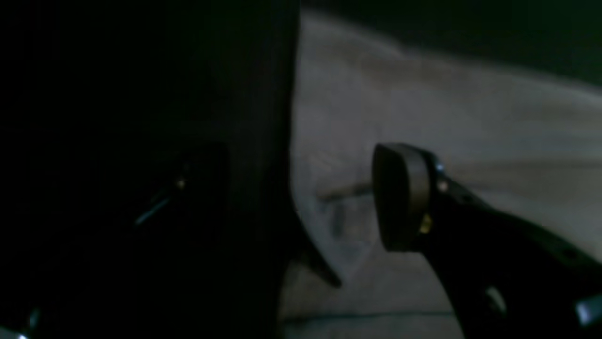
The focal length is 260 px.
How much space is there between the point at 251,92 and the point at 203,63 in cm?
3.4

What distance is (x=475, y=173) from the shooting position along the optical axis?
0.658ft

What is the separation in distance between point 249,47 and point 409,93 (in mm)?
114

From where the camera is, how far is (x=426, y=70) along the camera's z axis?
7.15 inches

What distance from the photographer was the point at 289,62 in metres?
0.167

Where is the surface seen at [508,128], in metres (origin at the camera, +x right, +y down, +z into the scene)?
(0.159, -0.034, 0.199)

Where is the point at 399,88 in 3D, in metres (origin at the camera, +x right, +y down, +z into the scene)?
(0.066, -0.059, 0.181)

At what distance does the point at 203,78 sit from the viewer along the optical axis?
6.35 inches

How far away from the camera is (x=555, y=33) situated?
0.191m

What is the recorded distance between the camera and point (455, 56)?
0.600ft

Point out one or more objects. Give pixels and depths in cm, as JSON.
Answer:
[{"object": "grey T-shirt", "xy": [471, 117], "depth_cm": 19.3}]

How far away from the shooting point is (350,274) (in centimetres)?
19.5

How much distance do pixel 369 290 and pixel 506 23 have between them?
0.224 metres

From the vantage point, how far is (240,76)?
0.164 m

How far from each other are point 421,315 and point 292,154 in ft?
0.555
